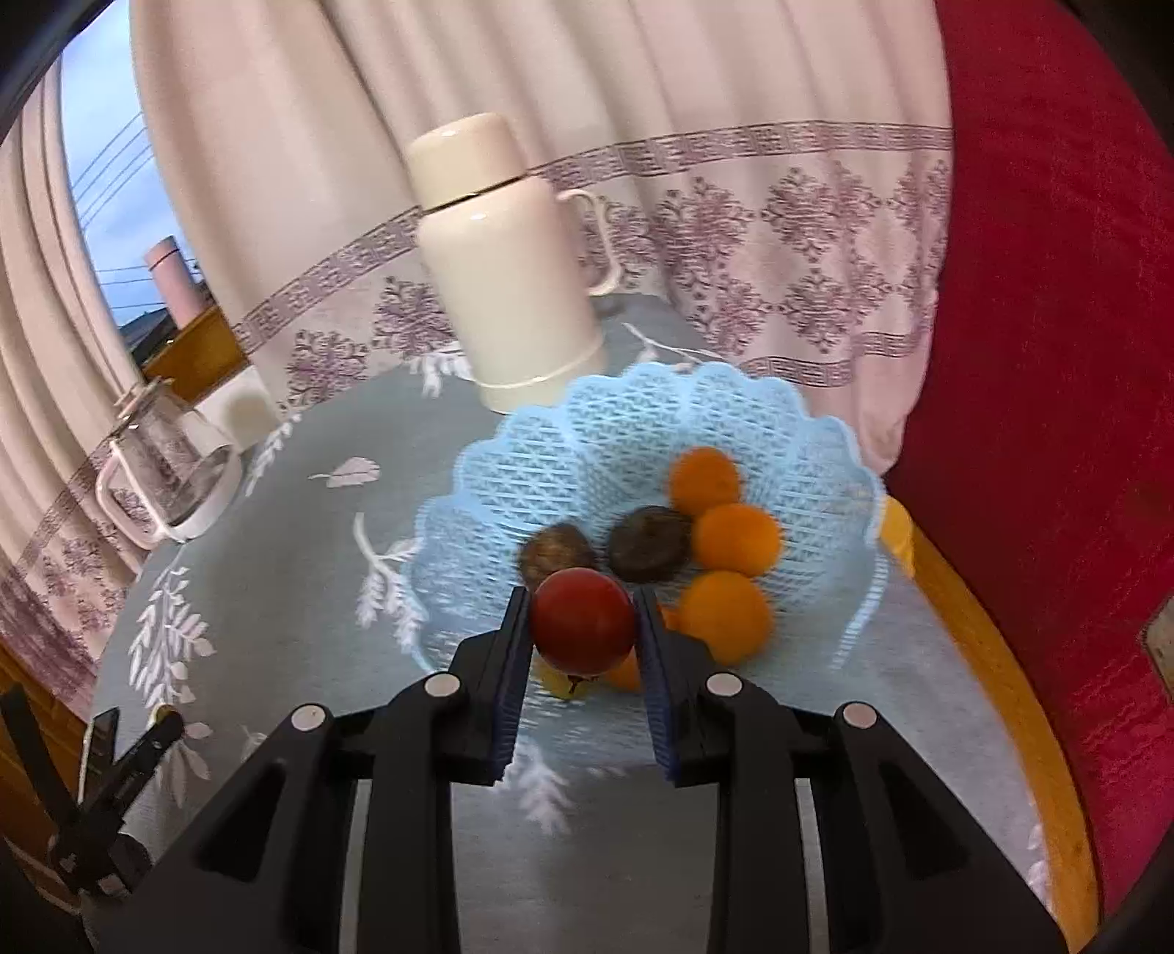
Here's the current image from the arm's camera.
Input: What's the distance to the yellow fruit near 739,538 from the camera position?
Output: Maybe 18.7 centimeters.
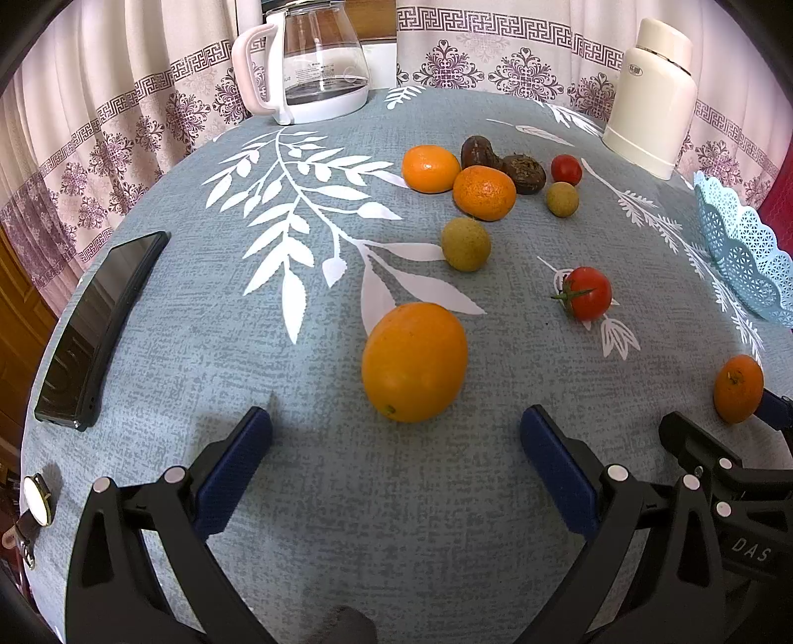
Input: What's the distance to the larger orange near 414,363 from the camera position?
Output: Maybe 9.2 centimeters.
